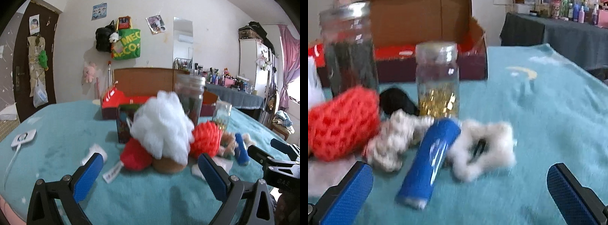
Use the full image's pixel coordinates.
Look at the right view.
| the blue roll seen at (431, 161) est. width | 19 millimetres. |
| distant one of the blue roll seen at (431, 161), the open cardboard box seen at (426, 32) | The open cardboard box. |
